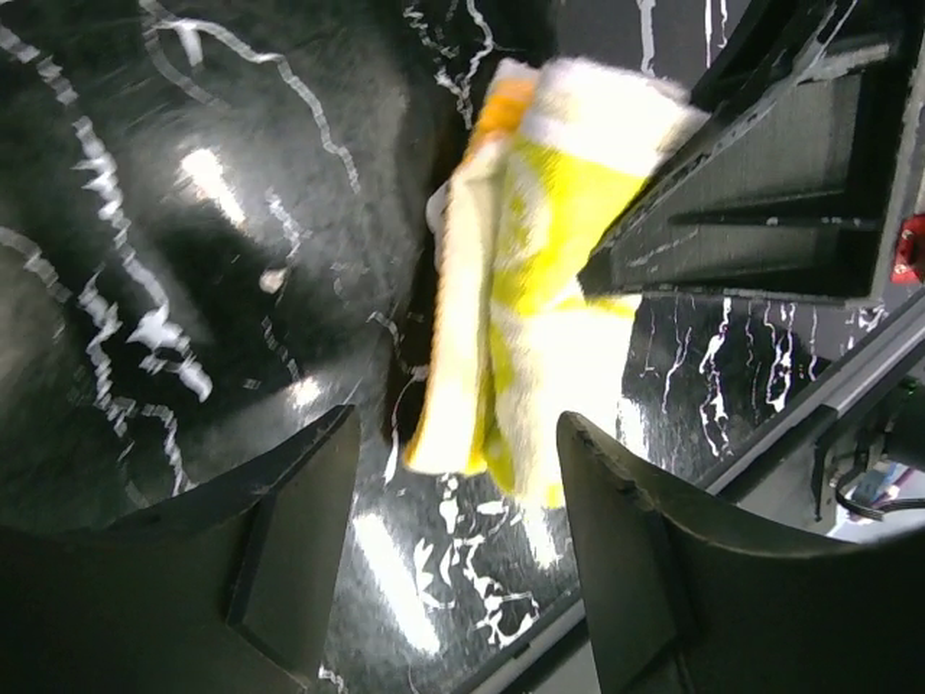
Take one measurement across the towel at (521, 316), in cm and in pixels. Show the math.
Actual span ≈ 13.0 cm
Edge pixels: (477, 472), (595, 63)
Span in the image = √((595 − 477)² + (472 − 63)²) = 426 px
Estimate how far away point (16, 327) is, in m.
0.123
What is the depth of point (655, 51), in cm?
20.5
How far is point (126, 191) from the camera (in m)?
0.128
